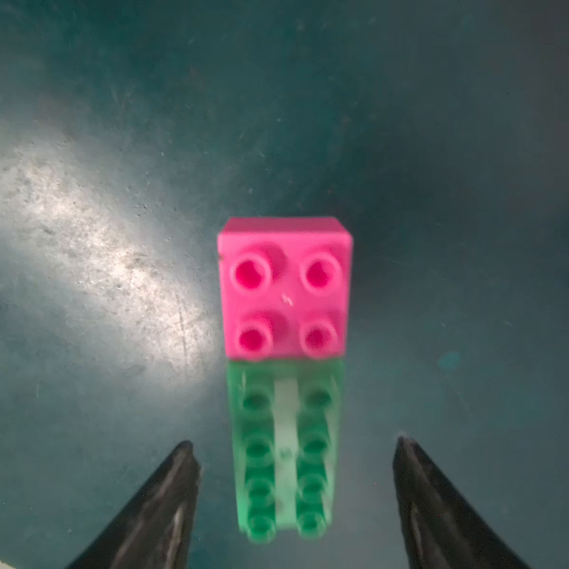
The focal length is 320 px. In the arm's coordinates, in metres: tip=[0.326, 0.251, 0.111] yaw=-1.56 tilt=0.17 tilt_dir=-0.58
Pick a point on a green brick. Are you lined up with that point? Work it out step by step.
Green brick: pixel (286, 394)
Where the gripper would land: (289, 459)
Offset right in the image ≈ -0.002 m
Offset up in the image ≈ 0.022 m
Image right, in the arm's axes = (cos(yaw), sin(yaw)) = (cos(-1.56), sin(-1.56)) = (0.011, -1.000)
Image up, in the arm's axes = (-sin(yaw), cos(yaw)) = (1.000, 0.011)
Move = offset right × image right + offset up × image up = -0.002 × (0.011, -1.000) + 0.022 × (1.000, 0.011) = (0.022, 0.002) m
Target = tip + move = (0.326, 0.251) + (0.022, 0.002) = (0.348, 0.253) m
Distance to move = √(0.022² + 0.002²) = 0.022 m
Lined up (within 0.02 m)? 0.022 ≥ 0.02, so no
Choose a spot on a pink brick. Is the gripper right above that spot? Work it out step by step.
Pink brick: pixel (282, 257)
Where the gripper would land: (289, 459)
Offset right in the image ≈ -0.002 m
Offset up in the image ≈ 0.058 m
Image right, in the arm's axes = (cos(yaw), sin(yaw)) = (cos(-1.56), sin(-1.56)) = (0.011, -1.000)
Image up, in the arm's axes = (-sin(yaw), cos(yaw)) = (1.000, 0.011)
Move = offset right × image right + offset up × image up = -0.002 × (0.011, -1.000) + 0.058 × (1.000, 0.011) = (0.058, 0.003) m
Target = tip + move = (0.326, 0.251) + (0.058, 0.003) = (0.384, 0.254) m
Distance to move = √(0.058² + 0.003²) = 0.058 m
Lined up (within 0.02 m)? 0.058 ≥ 0.02, so no
